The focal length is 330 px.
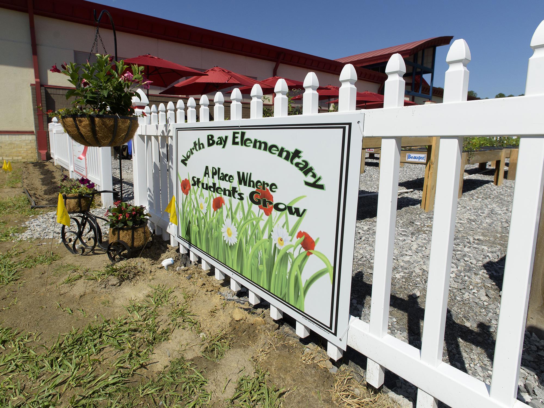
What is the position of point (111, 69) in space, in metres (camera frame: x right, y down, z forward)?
(-1.54, -1.29, 3.13)

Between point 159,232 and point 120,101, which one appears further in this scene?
point 159,232

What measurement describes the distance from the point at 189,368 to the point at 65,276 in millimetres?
1853

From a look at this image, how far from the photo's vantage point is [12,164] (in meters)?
10.9

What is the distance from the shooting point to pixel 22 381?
1.83 metres

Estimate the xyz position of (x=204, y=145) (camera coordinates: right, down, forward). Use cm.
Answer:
(-61, -52, 291)

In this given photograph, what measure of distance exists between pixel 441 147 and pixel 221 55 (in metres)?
15.3

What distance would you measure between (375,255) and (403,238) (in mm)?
2717

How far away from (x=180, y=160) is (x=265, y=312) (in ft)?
5.77

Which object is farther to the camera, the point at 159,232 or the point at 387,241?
the point at 159,232

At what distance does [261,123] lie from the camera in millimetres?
2230

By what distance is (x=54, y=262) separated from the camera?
3387 millimetres

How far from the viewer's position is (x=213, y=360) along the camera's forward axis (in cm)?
201

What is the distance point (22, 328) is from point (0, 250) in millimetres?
1920

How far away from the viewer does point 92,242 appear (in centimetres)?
402

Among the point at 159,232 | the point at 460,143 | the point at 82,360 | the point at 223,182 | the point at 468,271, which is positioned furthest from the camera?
the point at 159,232

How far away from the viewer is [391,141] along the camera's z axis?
1518 millimetres

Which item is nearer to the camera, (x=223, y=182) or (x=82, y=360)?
(x=82, y=360)

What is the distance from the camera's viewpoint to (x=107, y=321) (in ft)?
7.80

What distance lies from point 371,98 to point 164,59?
9.07 m

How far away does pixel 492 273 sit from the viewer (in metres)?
3.20

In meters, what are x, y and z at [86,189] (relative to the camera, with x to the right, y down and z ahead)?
(-2.65, -0.21, 4.64)

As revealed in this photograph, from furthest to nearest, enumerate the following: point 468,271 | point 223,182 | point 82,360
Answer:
1. point 468,271
2. point 223,182
3. point 82,360
